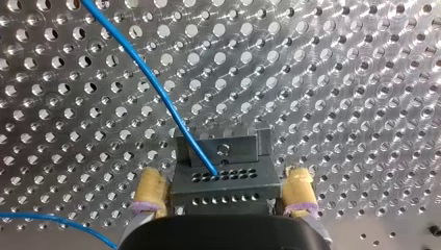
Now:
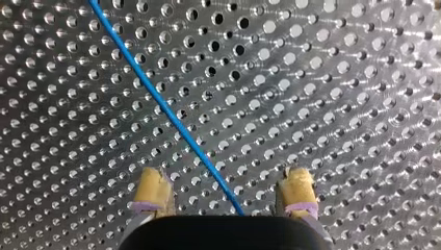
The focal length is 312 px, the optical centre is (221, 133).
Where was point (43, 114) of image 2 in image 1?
out of view
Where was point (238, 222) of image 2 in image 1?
on the gripper
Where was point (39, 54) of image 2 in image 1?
out of view
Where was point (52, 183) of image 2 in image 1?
out of view
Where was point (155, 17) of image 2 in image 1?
out of view
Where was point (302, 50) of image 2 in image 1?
out of view
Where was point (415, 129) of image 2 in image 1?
out of view
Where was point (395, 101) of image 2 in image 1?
out of view
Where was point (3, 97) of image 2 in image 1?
out of view
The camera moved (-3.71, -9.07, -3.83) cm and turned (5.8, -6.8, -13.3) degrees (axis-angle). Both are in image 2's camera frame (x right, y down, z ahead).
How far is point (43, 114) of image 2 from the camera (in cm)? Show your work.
In image 1: out of view, so can't triangulate
Depth by eye ≈ 28.9 cm
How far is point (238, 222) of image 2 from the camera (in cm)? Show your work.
In image 1: it moves with the camera, so can't triangulate
Depth by eye ≈ 8.7 cm
